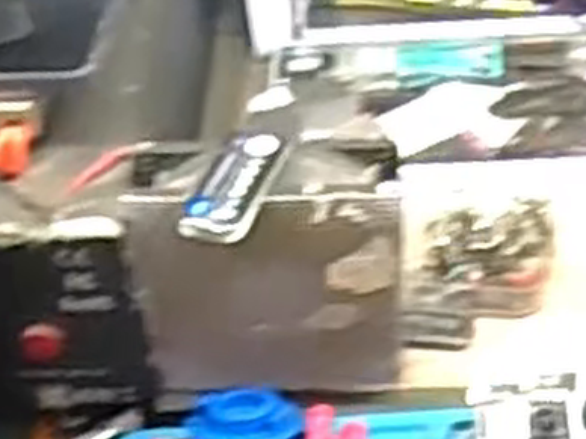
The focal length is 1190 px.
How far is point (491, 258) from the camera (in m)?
0.42
